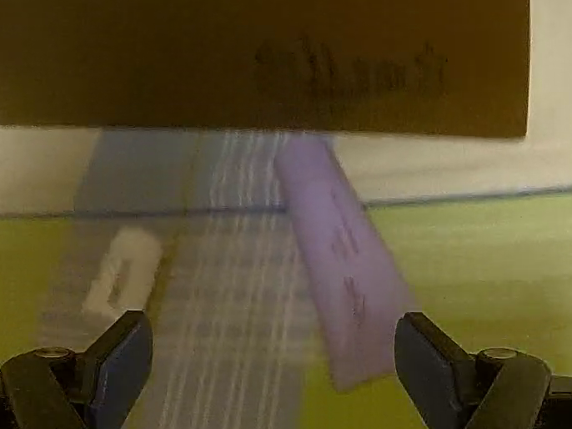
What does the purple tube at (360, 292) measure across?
0.035 m
